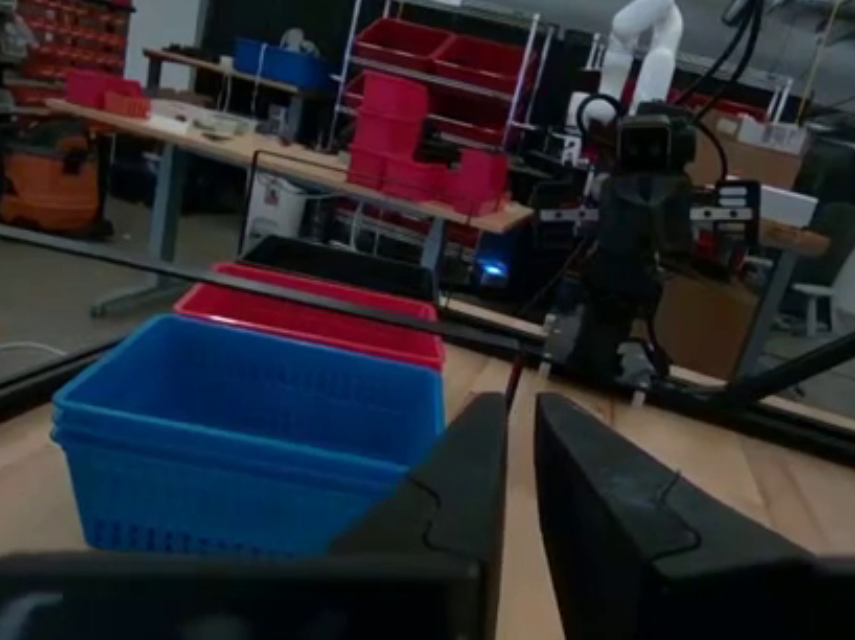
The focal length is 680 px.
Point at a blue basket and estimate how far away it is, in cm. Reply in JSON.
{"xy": [293, 67], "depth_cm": 382.5}
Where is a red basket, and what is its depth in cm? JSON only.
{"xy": [396, 42], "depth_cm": 397.6}
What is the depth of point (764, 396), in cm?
72.5
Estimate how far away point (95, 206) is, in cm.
354.0
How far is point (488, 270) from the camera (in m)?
3.575
